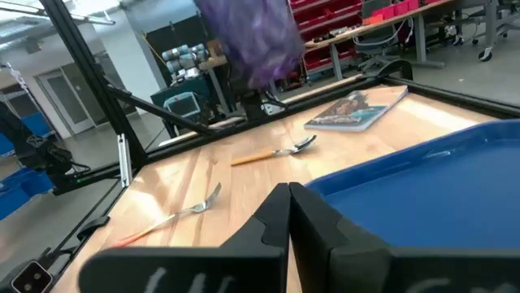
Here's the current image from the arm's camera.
Viewed upside down, would the fork at [199, 207] look higher in the photo than the orange handle at [268, 154]?
yes
Trimming the picture strip by strip from its bottom, does the orange handle at [268, 154] survive longer than the fork at [199, 207]?
yes
